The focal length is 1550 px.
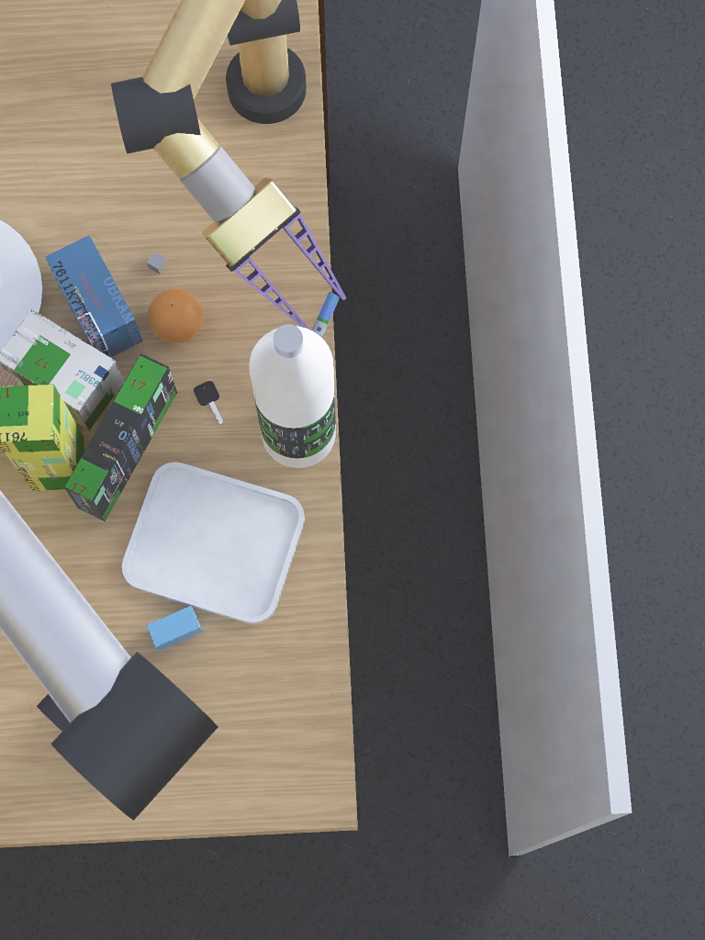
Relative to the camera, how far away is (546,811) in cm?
198.9

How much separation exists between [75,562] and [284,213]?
0.469 metres

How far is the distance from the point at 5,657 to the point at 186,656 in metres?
0.207

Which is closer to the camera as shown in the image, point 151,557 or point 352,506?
point 151,557

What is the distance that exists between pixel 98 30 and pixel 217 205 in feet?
1.454

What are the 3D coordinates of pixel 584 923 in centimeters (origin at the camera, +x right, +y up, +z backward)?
(36.8, -72.0, -245.8)

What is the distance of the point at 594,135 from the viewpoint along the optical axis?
284.5 cm

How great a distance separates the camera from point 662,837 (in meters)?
2.495

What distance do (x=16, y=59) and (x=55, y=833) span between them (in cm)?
97.0

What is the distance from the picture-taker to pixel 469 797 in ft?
8.245

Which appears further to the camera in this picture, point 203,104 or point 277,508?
point 203,104

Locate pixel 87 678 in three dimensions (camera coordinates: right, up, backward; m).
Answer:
(-0.207, -0.163, -1.210)

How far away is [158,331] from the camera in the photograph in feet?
6.010

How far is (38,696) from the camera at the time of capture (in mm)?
1754

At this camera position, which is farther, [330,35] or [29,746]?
[330,35]

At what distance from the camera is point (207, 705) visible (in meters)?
1.751

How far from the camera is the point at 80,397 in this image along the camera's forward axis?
1.775 meters
